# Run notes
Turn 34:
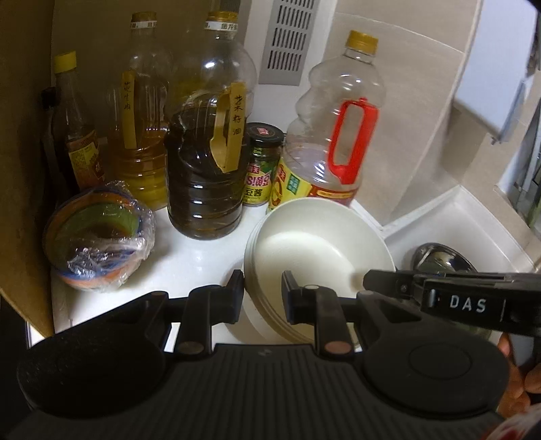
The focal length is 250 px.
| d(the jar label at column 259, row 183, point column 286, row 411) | 35 cm |
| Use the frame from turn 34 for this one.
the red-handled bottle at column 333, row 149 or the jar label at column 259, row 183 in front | the red-handled bottle |
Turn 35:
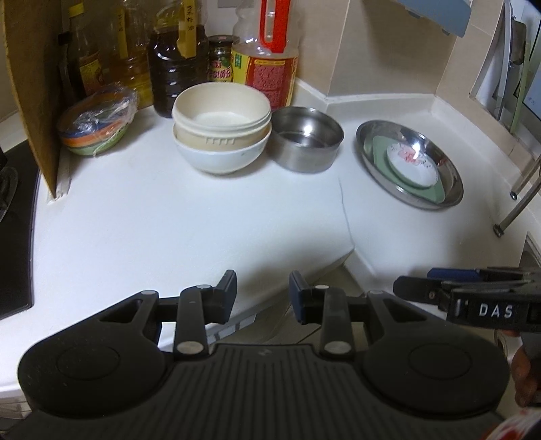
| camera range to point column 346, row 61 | 35 cm |
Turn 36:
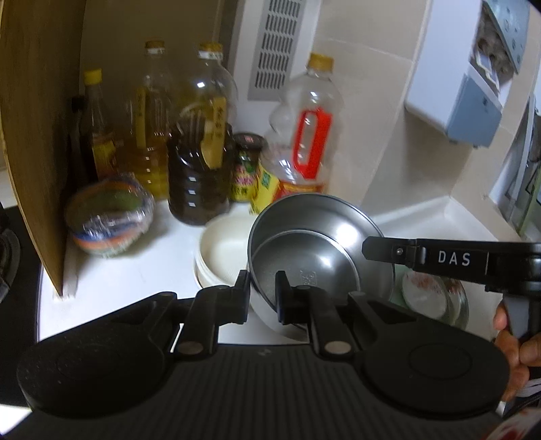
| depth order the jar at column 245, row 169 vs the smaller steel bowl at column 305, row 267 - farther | the jar |
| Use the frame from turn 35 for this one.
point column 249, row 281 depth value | 25 cm |
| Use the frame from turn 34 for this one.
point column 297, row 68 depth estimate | 36 cm |
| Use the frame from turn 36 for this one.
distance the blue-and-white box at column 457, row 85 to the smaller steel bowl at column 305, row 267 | 27 cm |
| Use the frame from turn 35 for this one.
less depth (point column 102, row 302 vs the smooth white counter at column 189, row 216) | point column 102, row 302 |
